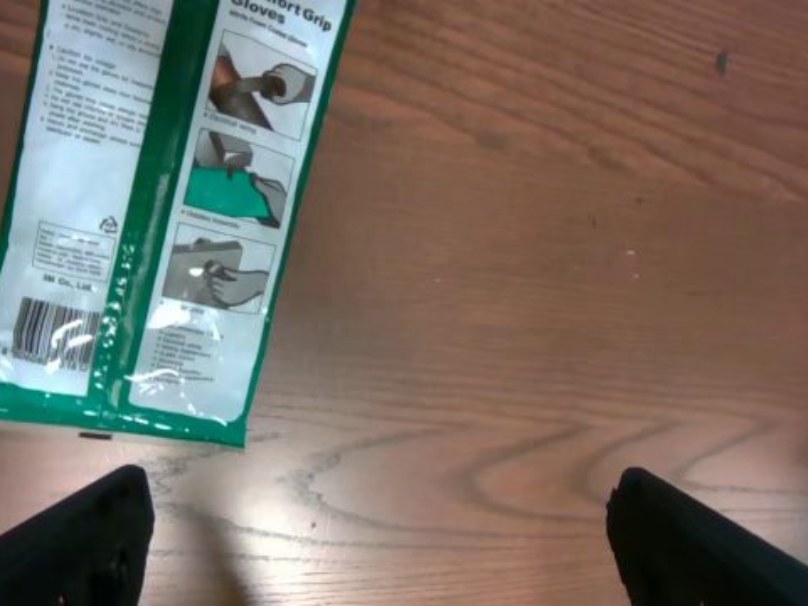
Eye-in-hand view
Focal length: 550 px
Q: Operator question: how far should I jog the arm left/right and up/down to center on the green glove package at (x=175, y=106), in cm? A rough figure will do. Format: JSON Positive means right and down.
A: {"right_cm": -10, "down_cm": -4}
Q: Please find the distance between the barcode and the gripper's fingertips. In cm, please. A rough figure will do. Format: JSON
A: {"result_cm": 23}
Q: What distance is the green glove package from the camera at, in cm? A rough figure will do. Format: JSON
A: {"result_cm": 26}
